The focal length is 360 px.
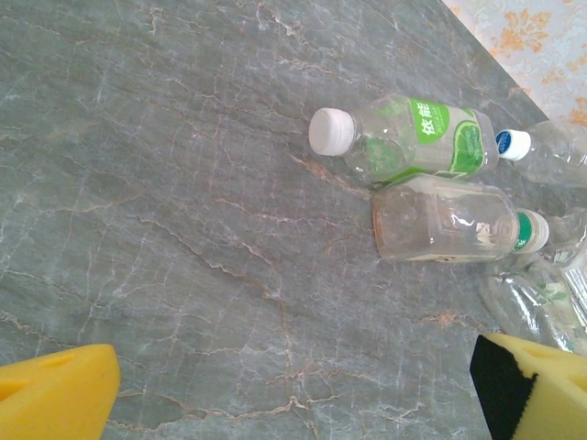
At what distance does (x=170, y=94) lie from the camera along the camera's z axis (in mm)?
238

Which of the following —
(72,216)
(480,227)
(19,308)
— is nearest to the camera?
(19,308)

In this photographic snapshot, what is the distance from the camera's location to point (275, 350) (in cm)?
22.8

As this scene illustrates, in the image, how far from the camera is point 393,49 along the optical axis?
0.357 m

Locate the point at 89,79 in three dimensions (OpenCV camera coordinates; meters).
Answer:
(-0.121, -0.086, 0.217)

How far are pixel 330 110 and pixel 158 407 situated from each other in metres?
0.207

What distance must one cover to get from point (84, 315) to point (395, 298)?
0.212 meters

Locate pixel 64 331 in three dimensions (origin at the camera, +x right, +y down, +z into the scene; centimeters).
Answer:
(-11.3, 5.6, 18.1)

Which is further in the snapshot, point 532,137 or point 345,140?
point 532,137

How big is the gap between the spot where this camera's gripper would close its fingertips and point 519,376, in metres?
0.050

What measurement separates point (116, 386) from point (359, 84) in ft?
0.990

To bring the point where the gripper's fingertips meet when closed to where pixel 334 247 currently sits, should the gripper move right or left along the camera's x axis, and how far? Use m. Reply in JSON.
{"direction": "right", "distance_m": 0.032}

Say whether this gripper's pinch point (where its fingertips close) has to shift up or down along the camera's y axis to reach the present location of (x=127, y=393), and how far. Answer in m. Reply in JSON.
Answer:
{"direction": "down", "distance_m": 0.055}

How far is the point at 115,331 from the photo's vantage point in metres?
0.191

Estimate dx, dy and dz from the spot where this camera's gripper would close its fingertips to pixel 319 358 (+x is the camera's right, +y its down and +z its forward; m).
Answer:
(0.019, 0.057, 0.146)

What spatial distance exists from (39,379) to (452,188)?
254mm

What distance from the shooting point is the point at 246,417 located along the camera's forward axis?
0.209 meters

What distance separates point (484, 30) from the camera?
1.422 feet

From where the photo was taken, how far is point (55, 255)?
0.187m

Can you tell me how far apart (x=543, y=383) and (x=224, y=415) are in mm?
181

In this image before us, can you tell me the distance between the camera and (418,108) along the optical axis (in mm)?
262

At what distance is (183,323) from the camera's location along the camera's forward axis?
0.207 metres

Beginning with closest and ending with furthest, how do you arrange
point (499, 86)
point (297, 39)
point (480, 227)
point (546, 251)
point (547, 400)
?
point (547, 400)
point (480, 227)
point (297, 39)
point (546, 251)
point (499, 86)

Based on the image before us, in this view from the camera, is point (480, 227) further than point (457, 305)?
No

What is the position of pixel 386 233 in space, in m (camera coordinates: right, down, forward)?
(0.074, 0.009, 0.275)

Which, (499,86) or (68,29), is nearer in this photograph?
(68,29)

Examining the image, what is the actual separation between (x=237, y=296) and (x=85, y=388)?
143 millimetres
